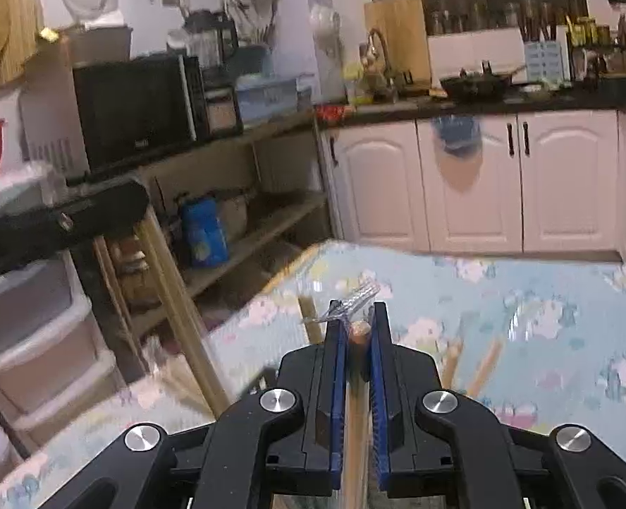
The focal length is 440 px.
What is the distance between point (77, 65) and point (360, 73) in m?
1.515

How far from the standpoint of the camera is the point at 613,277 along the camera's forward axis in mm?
557

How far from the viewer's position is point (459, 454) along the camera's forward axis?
0.067 metres

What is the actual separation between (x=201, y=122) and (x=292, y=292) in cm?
75.0

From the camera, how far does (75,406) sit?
2.916 feet

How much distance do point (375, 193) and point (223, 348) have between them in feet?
4.501

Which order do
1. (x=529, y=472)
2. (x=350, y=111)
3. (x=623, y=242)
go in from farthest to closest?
(x=350, y=111) > (x=623, y=242) > (x=529, y=472)

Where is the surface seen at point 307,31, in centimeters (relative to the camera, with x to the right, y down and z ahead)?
(-4.8, -109.1, 193.6)

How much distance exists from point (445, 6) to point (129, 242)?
77.73 inches

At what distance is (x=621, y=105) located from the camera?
1211 millimetres

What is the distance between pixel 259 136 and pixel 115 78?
609 mm

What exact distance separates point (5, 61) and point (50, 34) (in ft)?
0.828

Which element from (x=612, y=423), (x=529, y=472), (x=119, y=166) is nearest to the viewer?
(x=529, y=472)

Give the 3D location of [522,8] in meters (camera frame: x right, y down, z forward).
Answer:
(1.040, -1.222, 1.732)

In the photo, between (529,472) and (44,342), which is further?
(44,342)

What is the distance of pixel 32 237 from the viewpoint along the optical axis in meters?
0.121

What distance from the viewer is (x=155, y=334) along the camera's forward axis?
3.679 ft

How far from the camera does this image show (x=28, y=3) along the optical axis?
0.925m

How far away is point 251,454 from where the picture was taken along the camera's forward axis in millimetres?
69

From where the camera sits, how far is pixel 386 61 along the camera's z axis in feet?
6.470

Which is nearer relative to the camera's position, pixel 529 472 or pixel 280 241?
pixel 529 472

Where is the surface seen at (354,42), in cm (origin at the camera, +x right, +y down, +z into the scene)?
(20.8, -114.1, 214.0)

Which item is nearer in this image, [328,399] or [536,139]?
[328,399]
